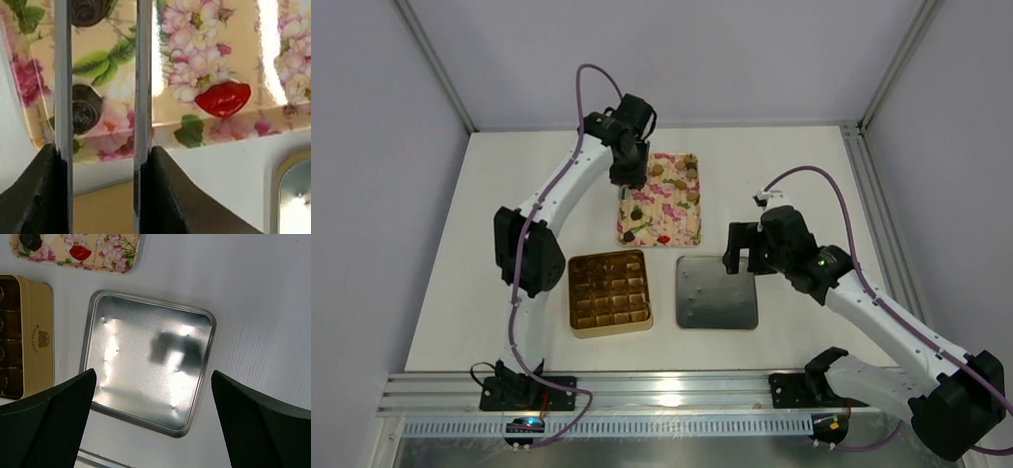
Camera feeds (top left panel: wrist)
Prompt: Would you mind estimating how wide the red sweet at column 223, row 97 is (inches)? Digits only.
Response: 0.8

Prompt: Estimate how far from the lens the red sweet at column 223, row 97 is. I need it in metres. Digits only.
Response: 0.290

